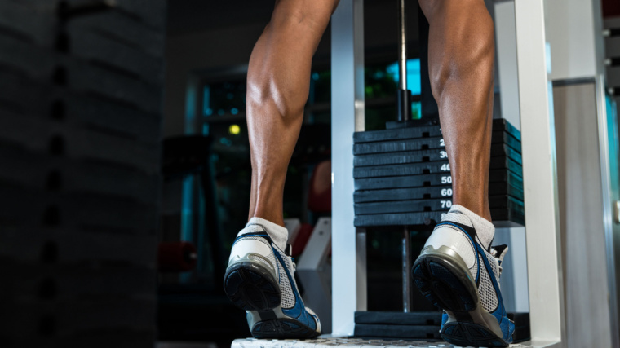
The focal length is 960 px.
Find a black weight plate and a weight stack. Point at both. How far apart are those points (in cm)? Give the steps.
Black weight plate: pixel (428, 218), depth: about 185.7 cm
Weight stack: pixel (427, 178), depth: about 187.3 cm
Gap in the image plane: about 7.7 cm
Depth gap = 187.3 - 185.7 = 1.6 cm
Distance = sqrt(gap in the image plane^2 + depth gap^2) = sqrt(7.7^2 + 1.6^2) = 7.9 cm
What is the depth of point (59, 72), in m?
0.937
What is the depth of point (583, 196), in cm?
250.5
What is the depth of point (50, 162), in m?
0.928
